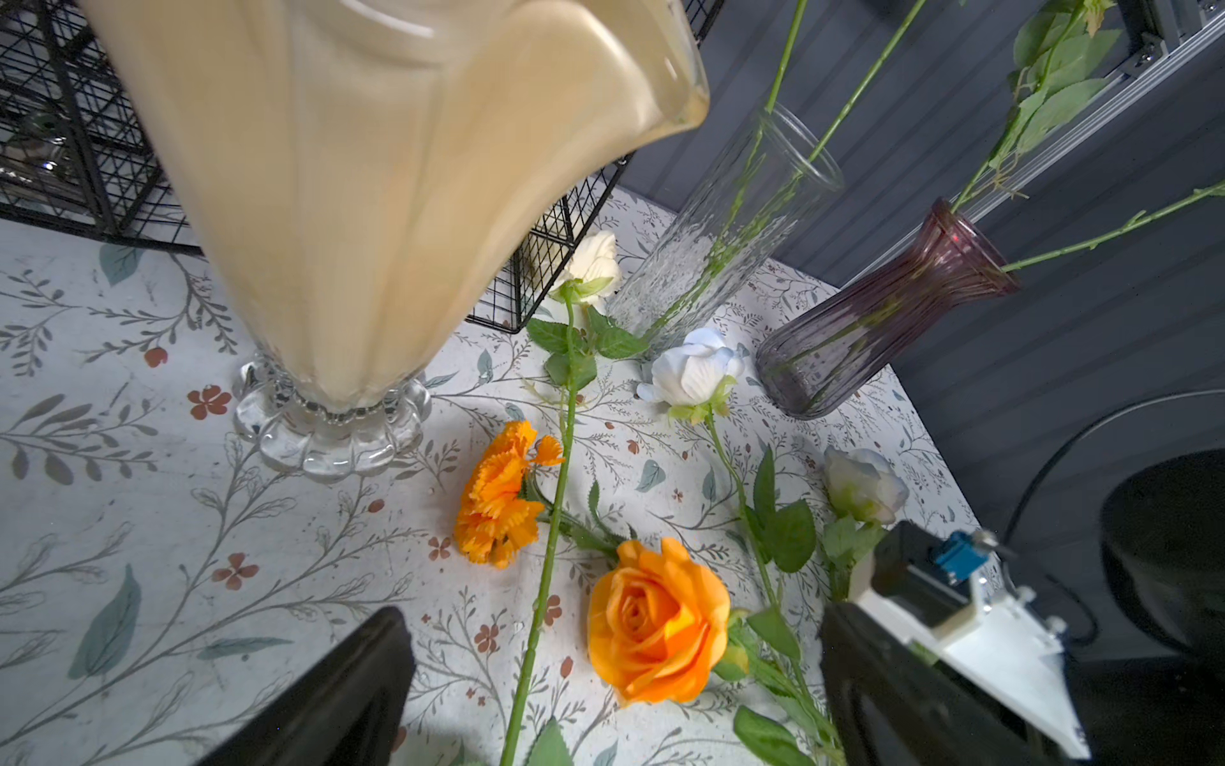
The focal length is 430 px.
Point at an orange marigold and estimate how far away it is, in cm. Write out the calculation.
Pixel: (495, 525)
Endpoints: (468, 482), (543, 506)
Size in pixels = √((543 − 468)² + (506 − 482)²) = 79 px
Real size ≈ 4.2 cm
Depth = focal length × real size / size in pixels = 430 × 4.2 / 79 = 22.9 cm
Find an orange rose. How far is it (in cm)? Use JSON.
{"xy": [661, 604], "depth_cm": 19.7}
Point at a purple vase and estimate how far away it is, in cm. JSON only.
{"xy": [823, 355], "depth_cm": 43.8}
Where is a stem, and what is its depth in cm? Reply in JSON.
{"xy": [571, 400], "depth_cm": 29.7}
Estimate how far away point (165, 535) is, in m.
0.177
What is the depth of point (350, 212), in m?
0.097
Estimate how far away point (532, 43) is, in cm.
7.7
